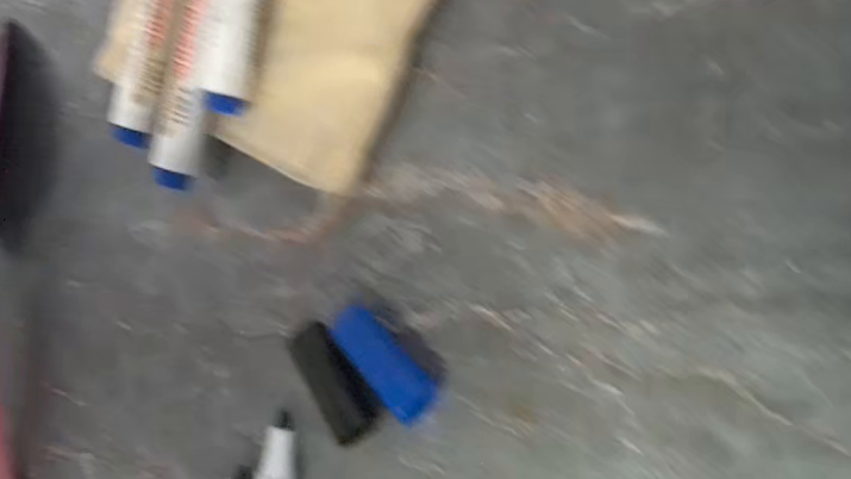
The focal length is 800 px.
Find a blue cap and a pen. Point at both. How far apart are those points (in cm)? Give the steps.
Blue cap: at (364, 338), depth ≈ 22.4 cm
Pen: at (277, 458), depth ≈ 24.1 cm
Offset in the image plane ≈ 4.4 cm
Depth offset = 24.1 - 22.4 = 1.7 cm
Straight-line distance = sqrt(offset in the image plane^2 + depth offset^2) = sqrt(4.4^2 + 1.7^2) = 4.7 cm
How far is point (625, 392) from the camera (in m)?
0.19
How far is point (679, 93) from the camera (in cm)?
18.9
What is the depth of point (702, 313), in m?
0.18
